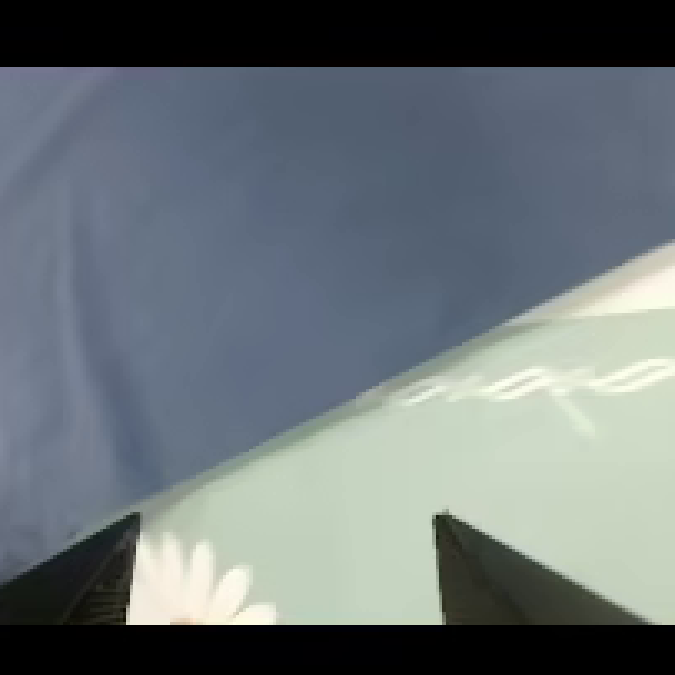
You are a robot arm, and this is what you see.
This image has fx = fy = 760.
What's the distance from my viewpoint to the spot at pixel (520, 580)?
=> 0.151m
What's the range from the camera to the spot at pixel (610, 287)?
=> 0.239m
Can you see whether the spot at pixel (224, 161) or the spot at pixel (4, 237) is farther from the camera?
=> the spot at pixel (4, 237)
How far away from the viewer does the spot at pixel (640, 510) sit?
=> 0.244m
